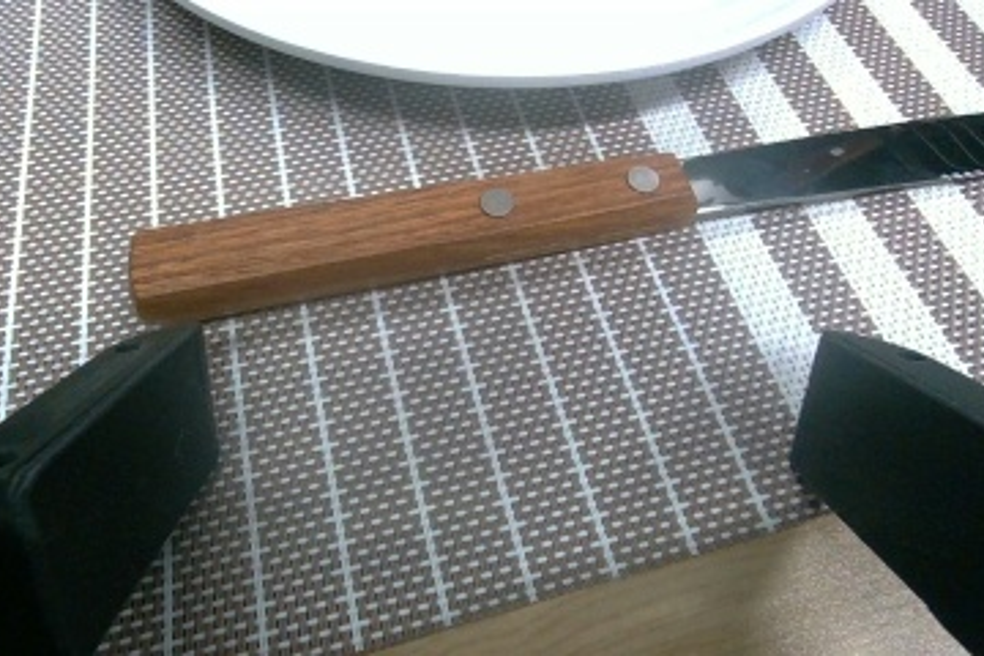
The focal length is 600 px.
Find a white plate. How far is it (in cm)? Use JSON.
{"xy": [446, 42], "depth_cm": 13.2}
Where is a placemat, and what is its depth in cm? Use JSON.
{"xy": [507, 430], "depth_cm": 9.8}
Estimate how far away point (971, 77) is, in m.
0.13
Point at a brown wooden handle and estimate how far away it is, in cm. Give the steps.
Pixel: (258, 261)
Opposite edges: (133, 281), (689, 194)
Apparent size = √((689 − 133)² + (281 − 194)²) = 563 px
Physical size ≈ 9.7 cm
Depth = focal length × physical size / apparent size = 600 × 9.7 / 563 = 10.3 cm
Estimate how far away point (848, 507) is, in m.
0.08
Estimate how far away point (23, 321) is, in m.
0.11
